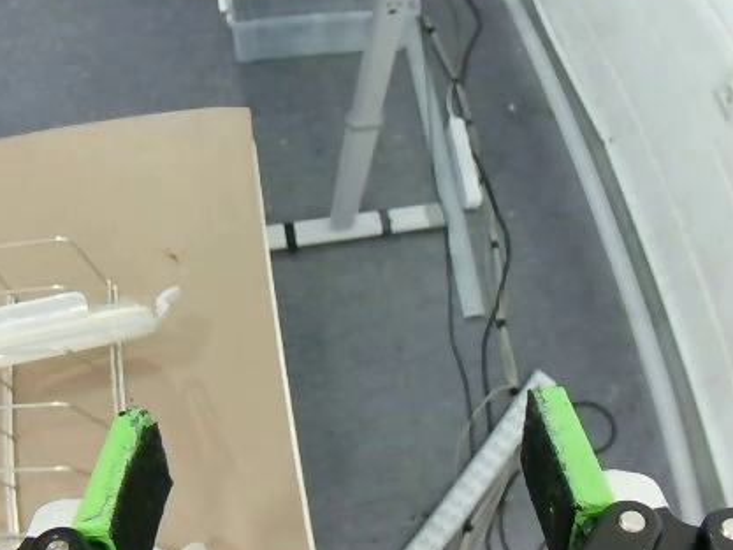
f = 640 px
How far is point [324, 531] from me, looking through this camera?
about 1.26 m
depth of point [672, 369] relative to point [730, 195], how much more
about 0.25 m
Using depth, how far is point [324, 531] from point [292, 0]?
about 1.44 m
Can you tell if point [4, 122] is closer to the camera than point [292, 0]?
yes
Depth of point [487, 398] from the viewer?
about 1.40 m
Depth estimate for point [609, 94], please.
about 1.58 m
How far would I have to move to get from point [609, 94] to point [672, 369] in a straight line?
about 0.73 m
